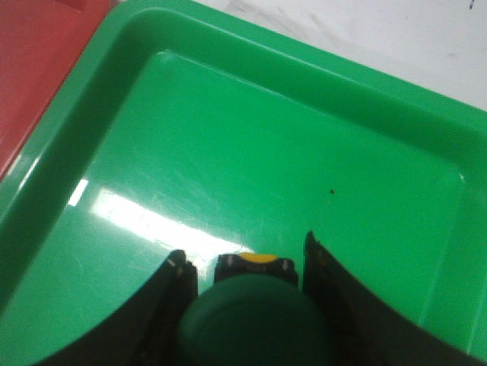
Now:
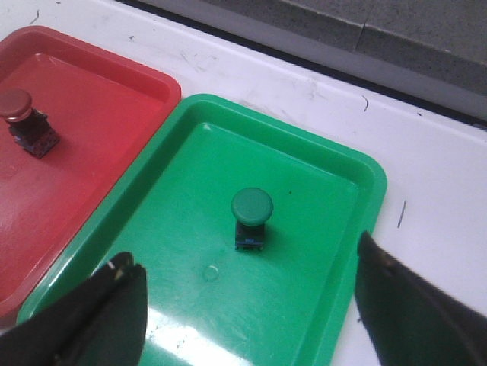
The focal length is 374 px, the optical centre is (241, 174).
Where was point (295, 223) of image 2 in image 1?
[344, 255]
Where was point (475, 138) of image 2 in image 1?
out of view
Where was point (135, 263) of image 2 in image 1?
on the gripper
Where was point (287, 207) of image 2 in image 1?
[327, 221]
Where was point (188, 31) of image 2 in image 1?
out of view
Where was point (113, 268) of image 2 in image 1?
on the gripper
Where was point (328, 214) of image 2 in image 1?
[405, 233]
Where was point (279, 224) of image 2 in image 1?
hidden
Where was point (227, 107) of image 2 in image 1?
[205, 22]
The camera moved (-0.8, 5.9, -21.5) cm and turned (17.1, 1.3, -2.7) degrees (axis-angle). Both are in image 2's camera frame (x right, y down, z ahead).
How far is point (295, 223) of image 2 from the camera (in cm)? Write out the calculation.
Same point in image 1: (344, 255)
Lens distortion: small
Corrected for the turn = (344, 255) rotated by (-17.1, -1.3, 2.7) degrees = (340, 388)
Shift in y = 388 - 223 = 165 px
Pixels from centre = 388 - 174 = 214 px
Depth = (focal length · move down - pixels from centre · move ahead) / shift = (374 · 5.9 - 214 · (-21.5)) / 165 = (2206.6 - (-4601)) / 165 = 6807.6 / 165 = 41.3 cm
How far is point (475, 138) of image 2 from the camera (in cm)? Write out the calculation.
Same point in image 1: out of view, so can't triangulate
Estimated depth ≈ 48.5 cm
